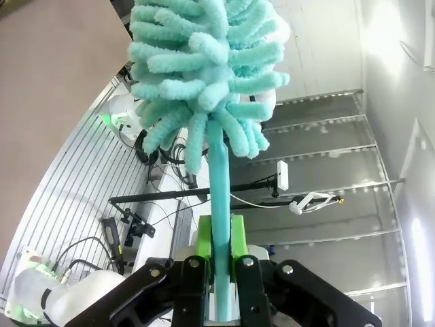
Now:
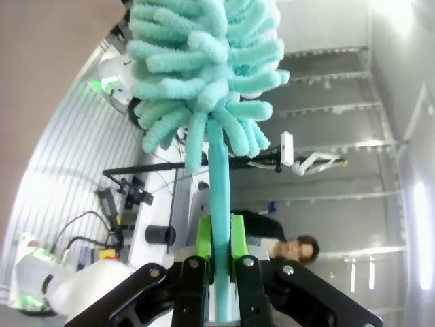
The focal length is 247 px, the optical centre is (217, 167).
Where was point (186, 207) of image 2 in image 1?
[185, 242]
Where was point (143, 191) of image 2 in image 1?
[145, 223]
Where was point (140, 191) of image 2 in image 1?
[142, 222]
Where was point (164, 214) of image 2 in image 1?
[165, 248]
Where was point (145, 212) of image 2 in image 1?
[146, 244]
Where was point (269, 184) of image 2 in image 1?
[269, 229]
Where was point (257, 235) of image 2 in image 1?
hidden
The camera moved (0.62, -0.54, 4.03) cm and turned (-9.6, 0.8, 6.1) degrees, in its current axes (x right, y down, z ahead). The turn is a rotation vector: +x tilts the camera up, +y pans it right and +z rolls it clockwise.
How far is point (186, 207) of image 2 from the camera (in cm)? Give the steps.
In image 1: (185, 242)
Lens distortion: small
Corrected for the turn = (185, 242) rotated by (9.6, -0.8, -6.1) degrees = (188, 202)
Parallax in y = 202 - 207 = -5 px, too small to triangulate
Estimated depth ~ 122.4 cm
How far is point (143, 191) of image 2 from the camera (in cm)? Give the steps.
In image 1: (145, 223)
Lens distortion: small
Corrected for the turn = (145, 223) rotated by (9.6, -0.8, -6.1) degrees = (147, 188)
Parallax in x = 147 - 143 = 4 px, too small to triangulate
Estimated depth ~ 95.0 cm
